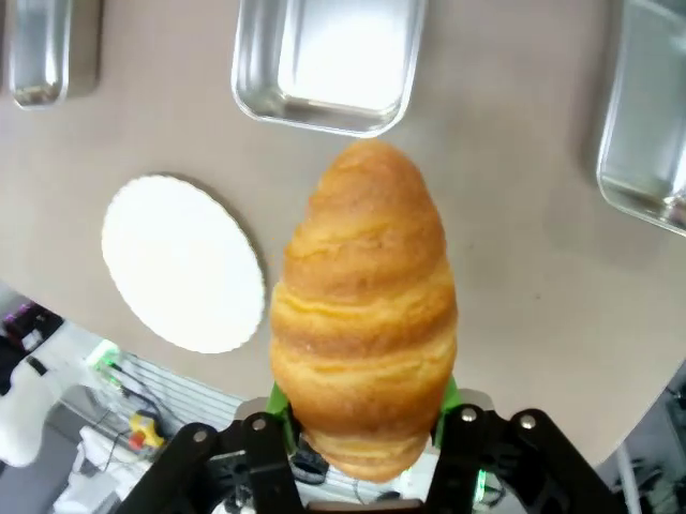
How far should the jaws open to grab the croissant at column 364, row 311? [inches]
It measures about 2.1 in.
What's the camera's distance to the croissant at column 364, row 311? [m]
Estimated at 0.095 m.
